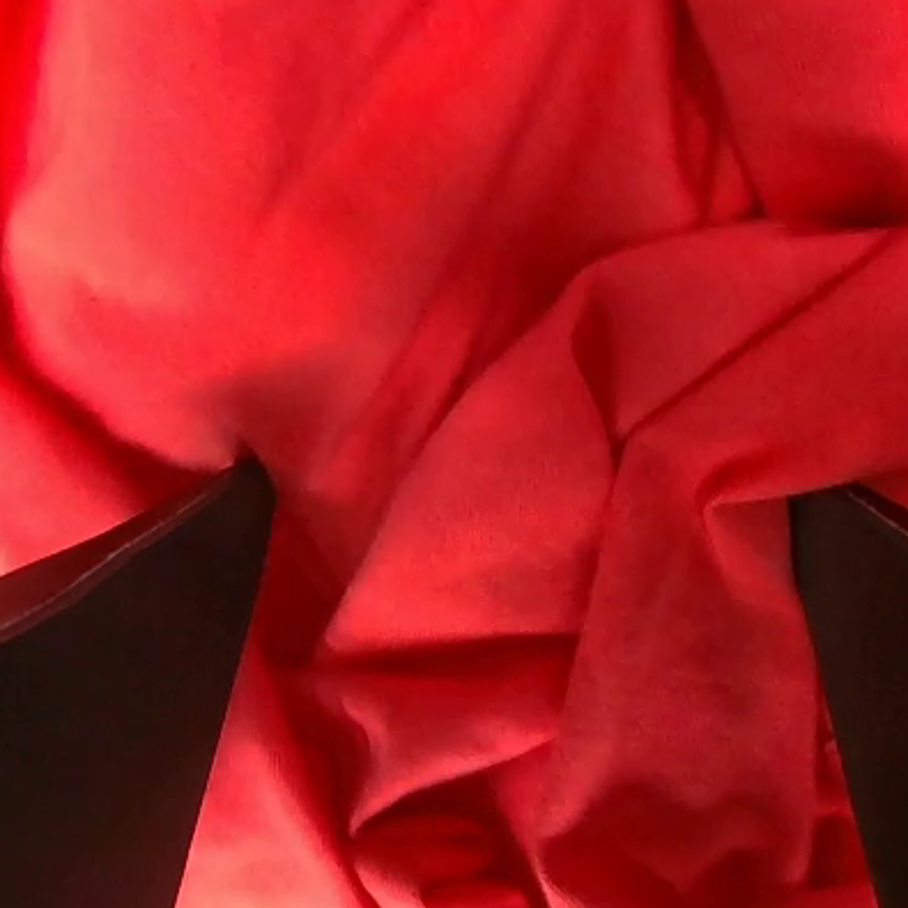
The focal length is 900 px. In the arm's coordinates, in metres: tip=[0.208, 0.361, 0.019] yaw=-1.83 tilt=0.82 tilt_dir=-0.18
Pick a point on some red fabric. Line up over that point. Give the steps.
Red fabric: pixel (591, 189)
Going straight down, the gripper lands at: (523, 492)
Gap right in the picture ≈ 0.012 m
Gap up in the picture ≈ 0.045 m
Picture right, in the arm's axes = (cos(yaw), sin(yaw)) = (cos(-1.83), sin(-1.83)) = (-0.256, -0.967)
Picture up, in the arm's axes = (-sin(yaw), cos(yaw)) = (0.967, -0.256)
Move = gap right × picture right + gap up × picture up = 0.012 × (-0.256, -0.967) + 0.045 × (0.967, -0.256) = (0.040, -0.023) m
Goal = tip + move = (0.208, 0.361) + (0.040, -0.023) = (0.248, 0.338) m
Distance to move = √(0.040² + (-0.023)²) = 0.046 m
Already lined up (within 0.02 m)? 0.046 ≥ 0.02, so no
